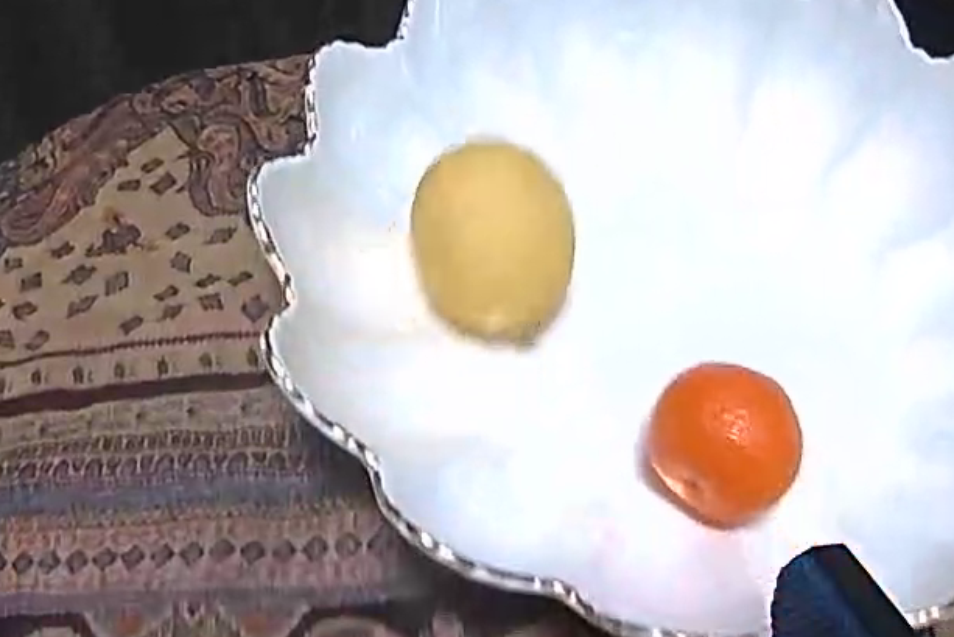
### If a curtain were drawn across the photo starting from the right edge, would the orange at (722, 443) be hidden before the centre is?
yes

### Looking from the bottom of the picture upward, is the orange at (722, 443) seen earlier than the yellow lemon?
yes

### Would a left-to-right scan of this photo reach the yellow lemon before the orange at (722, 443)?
yes

